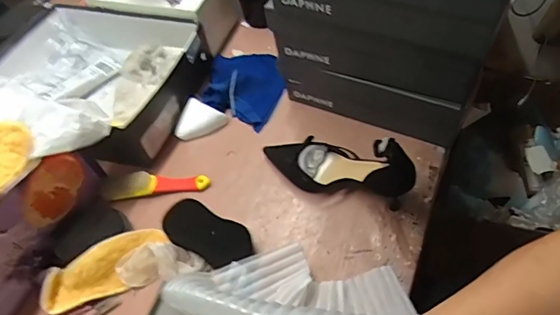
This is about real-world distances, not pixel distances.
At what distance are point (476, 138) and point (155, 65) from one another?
765mm

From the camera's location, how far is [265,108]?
0.78 m

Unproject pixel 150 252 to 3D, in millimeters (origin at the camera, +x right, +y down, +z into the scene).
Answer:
(-165, 125, 623)

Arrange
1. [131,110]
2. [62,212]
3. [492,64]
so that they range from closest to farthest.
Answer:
[62,212]
[131,110]
[492,64]

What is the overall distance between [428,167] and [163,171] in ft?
1.39

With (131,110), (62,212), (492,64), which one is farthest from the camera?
(492,64)

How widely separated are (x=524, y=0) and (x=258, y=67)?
59.3 centimetres

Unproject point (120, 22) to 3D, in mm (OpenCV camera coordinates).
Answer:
(-283, -245, 882)

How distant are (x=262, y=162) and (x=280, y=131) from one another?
68 mm

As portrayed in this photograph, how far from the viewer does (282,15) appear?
0.63 metres

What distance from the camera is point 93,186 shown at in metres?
0.71

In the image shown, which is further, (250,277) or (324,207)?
(324,207)

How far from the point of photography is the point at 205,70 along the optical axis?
83.5 centimetres

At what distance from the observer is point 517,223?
2.839 feet

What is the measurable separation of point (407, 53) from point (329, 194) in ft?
0.77

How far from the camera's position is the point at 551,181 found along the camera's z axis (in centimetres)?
93.2

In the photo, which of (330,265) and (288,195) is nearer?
(330,265)

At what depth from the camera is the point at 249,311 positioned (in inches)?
18.95

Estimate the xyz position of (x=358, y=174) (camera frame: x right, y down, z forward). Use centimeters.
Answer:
(11.3, 2.4, 62.6)

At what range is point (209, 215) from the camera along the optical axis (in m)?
0.64

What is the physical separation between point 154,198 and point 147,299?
154mm

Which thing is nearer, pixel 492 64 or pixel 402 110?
pixel 402 110

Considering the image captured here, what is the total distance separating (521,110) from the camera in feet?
3.60
